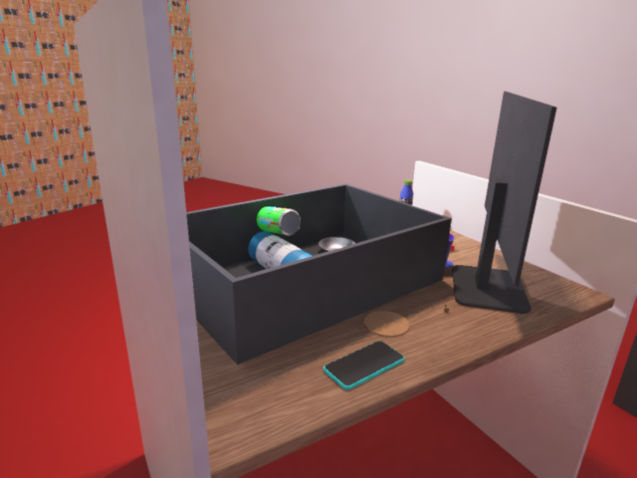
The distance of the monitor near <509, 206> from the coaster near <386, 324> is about 36.7 centimetres.
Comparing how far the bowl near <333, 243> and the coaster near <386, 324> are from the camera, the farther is the bowl.
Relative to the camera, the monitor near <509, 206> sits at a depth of 94.6 centimetres.
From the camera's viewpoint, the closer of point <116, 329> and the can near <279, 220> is the can near <279, 220>.
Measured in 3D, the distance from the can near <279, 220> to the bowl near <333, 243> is 28.0 centimetres.
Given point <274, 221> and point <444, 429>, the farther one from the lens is point <444, 429>.
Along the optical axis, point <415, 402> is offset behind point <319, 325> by 85.5 centimetres.
